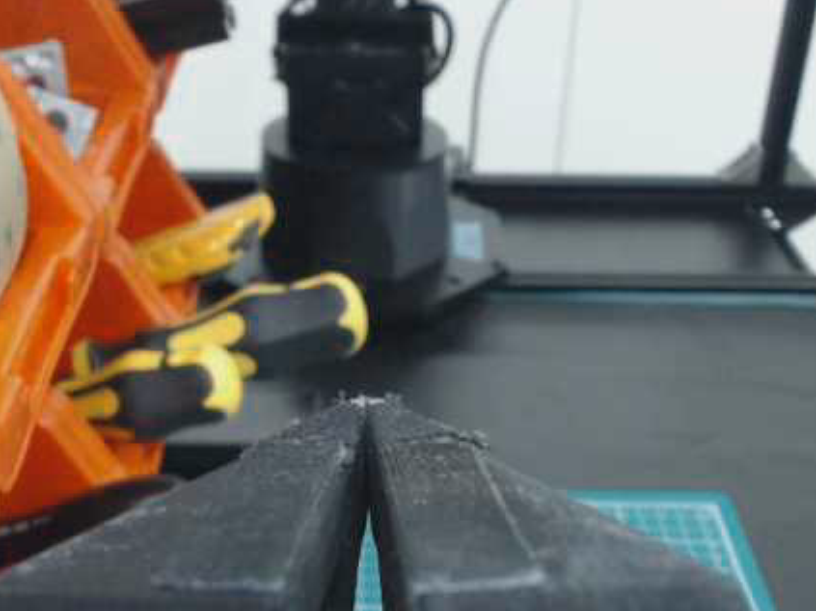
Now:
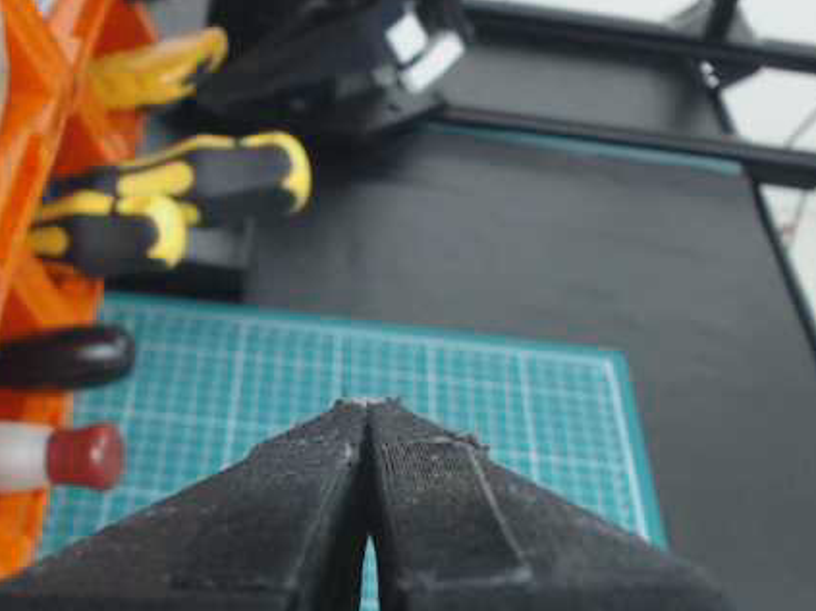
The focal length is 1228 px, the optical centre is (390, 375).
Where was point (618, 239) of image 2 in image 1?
[703, 382]
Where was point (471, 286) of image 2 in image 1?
[555, 443]
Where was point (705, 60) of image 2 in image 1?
[765, 206]
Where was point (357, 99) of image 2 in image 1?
[416, 275]
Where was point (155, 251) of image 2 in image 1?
[210, 401]
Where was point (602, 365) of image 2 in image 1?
[707, 508]
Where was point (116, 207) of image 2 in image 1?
[167, 361]
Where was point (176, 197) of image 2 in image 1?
[228, 347]
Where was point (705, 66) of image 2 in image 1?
[766, 211]
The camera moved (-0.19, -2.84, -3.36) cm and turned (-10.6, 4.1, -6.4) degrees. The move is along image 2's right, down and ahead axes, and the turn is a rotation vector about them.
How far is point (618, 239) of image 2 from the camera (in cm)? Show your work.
Match in image 1: (703, 382)
Lens distortion: small
Corrected for the turn = (703, 382) rotated by (10.6, -4.1, 6.4) degrees = (624, 185)
Disparity in y = 185 - 239 = -54 px
Pixels from centre = 185 - 375 = -190 px
Depth = (focal length * move down - pixels from centre * move ahead) / disparity = (1228 * (-2.84) - (-190) * (-3.36)) / (-54) = (-3487.52 - 638.4) / (-54) = -4125.92 / (-54) = 76.4 cm
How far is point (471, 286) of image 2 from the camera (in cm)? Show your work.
Match in image 1: (555, 443)
Lens distortion: small
Corrected for the turn = (555, 443) rotated by (10.6, -4.1, 6.4) degrees = (471, 229)
Disparity in y = 229 - 286 = -57 px
Pixels from centre = 229 - 375 = -146 px
Depth = (focal length * move down - pixels from centre * move ahead) / disparity = (1228 * (-2.84) - (-146) * (-3.36)) / (-57) = (-3487.52 - 490.56) / (-57) = -3978.08 / (-57) = 69.8 cm
